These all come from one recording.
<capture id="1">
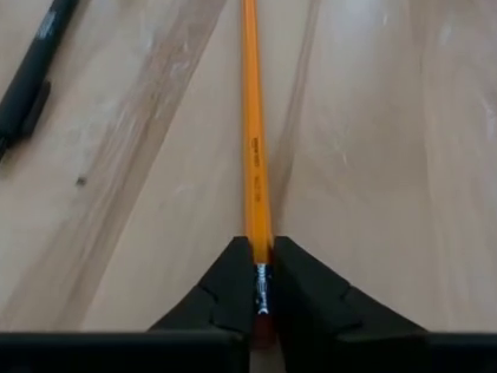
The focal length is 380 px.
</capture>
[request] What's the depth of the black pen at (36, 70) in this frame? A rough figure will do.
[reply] 14 cm.
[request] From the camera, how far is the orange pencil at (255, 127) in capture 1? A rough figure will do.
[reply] 14 cm.
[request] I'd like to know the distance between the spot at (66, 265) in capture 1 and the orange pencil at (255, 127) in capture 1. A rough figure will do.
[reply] 8 cm.
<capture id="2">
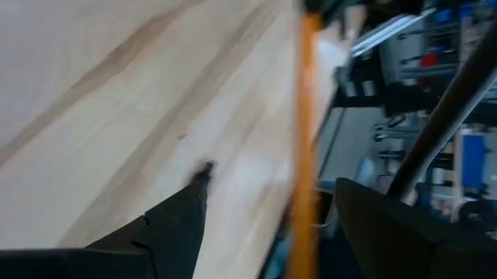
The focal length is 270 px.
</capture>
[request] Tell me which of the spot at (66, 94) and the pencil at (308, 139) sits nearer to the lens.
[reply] The pencil at (308, 139).
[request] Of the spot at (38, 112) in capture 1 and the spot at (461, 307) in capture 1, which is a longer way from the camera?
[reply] The spot at (38, 112) in capture 1.
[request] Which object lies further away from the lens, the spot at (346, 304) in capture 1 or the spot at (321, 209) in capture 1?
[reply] The spot at (321, 209) in capture 1.
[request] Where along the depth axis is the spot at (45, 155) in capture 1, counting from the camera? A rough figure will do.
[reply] 13 cm.
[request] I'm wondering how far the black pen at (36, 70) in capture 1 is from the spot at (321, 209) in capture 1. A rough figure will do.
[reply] 12 cm.
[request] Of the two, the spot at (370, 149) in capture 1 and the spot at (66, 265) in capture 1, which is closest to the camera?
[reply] The spot at (66, 265) in capture 1.
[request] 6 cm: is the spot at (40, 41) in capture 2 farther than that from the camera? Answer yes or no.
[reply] Yes.
